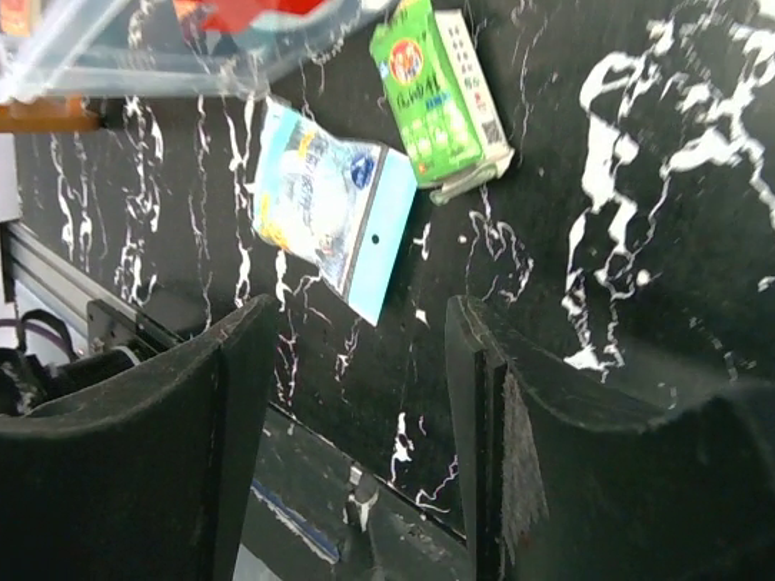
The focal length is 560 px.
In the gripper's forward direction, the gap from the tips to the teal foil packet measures 10 centimetres.
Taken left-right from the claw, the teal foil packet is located 2 centimetres to the left.
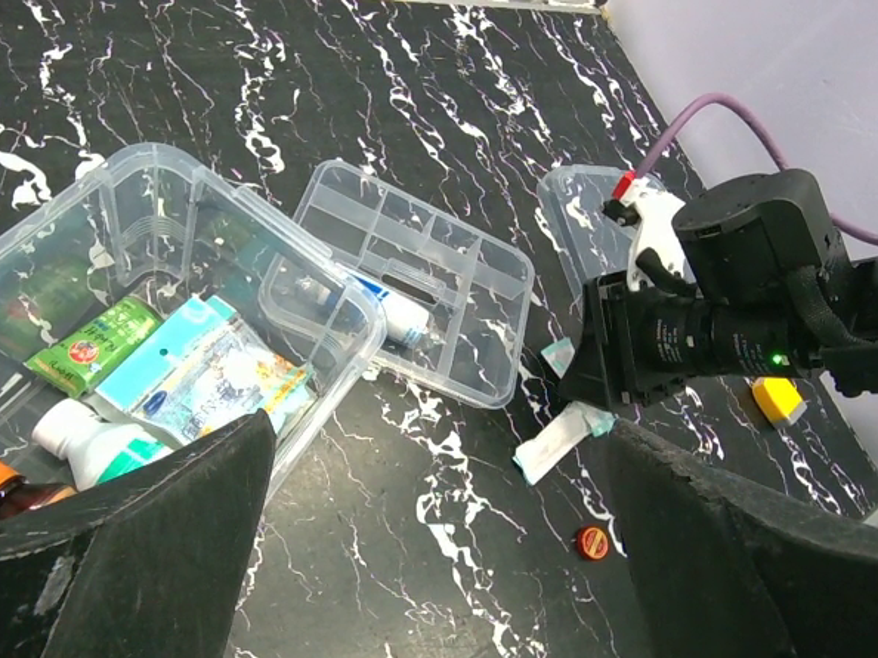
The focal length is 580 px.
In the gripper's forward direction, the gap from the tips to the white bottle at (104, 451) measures 8 centimetres.
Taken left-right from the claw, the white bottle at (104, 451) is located 18 centimetres to the left.
